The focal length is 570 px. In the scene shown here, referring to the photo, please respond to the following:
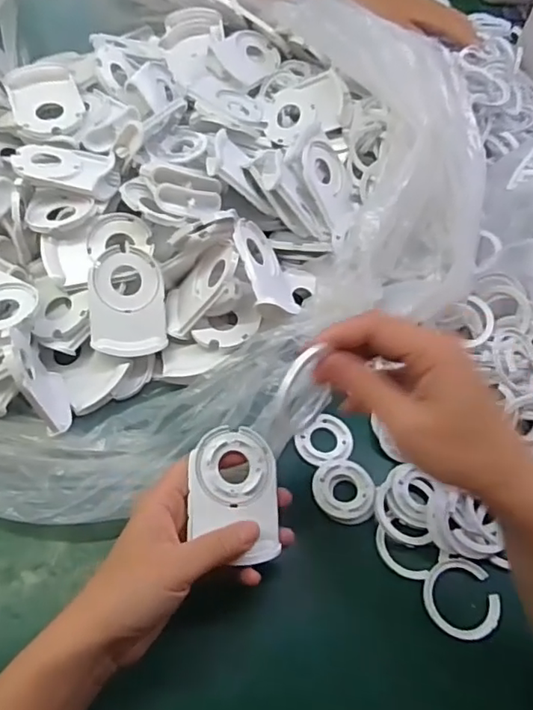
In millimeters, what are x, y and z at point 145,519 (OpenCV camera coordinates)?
(-70, 94, 314)

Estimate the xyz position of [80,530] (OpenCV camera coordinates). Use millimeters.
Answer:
(-134, 126, 390)

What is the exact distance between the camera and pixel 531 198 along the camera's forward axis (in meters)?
0.50

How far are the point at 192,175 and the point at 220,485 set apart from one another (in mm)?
257

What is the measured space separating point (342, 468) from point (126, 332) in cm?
19.4

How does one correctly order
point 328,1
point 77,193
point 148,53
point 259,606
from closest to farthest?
point 259,606, point 77,193, point 328,1, point 148,53

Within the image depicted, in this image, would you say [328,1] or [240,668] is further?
[328,1]

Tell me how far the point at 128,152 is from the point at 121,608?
0.35 meters

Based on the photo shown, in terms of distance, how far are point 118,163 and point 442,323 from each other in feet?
0.99

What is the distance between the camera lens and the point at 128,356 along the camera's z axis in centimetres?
43.4

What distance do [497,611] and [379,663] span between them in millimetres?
86

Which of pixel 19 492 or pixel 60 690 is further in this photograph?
pixel 19 492

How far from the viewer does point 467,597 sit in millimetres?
388

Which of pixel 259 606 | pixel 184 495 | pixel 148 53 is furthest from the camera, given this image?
pixel 148 53

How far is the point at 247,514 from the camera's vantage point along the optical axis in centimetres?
34.7

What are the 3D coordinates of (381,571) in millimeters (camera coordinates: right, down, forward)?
(80, 154, 398)

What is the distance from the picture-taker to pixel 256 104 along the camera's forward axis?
0.60 metres

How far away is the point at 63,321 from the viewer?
1.410 ft

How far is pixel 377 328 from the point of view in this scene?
30.5 cm

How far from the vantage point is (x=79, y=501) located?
0.37 metres

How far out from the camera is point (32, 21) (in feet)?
2.03

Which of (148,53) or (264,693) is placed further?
(148,53)

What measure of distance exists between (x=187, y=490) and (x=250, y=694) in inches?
5.35
